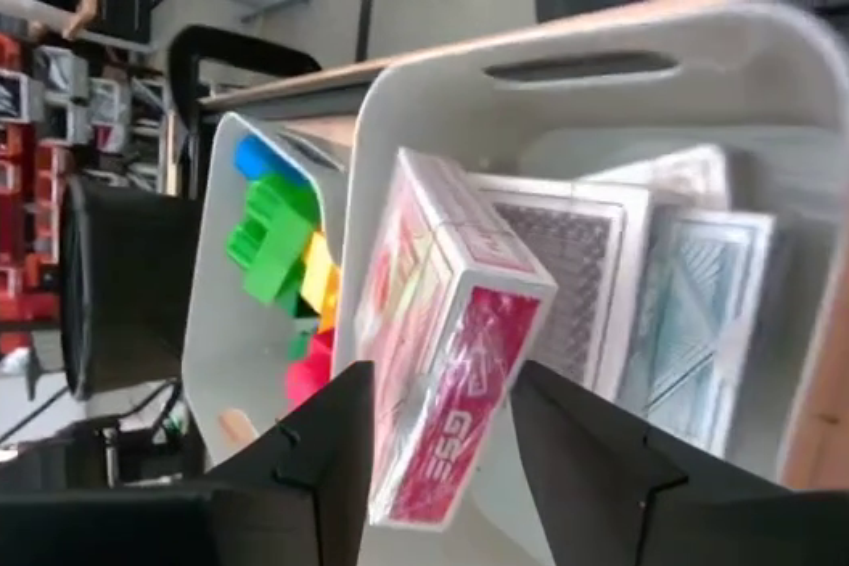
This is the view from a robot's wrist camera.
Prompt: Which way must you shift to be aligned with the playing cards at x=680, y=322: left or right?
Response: right

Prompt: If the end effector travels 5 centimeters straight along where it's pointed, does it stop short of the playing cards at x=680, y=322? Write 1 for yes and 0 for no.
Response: 0

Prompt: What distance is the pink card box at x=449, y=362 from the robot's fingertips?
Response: approximately 0.6 centimeters

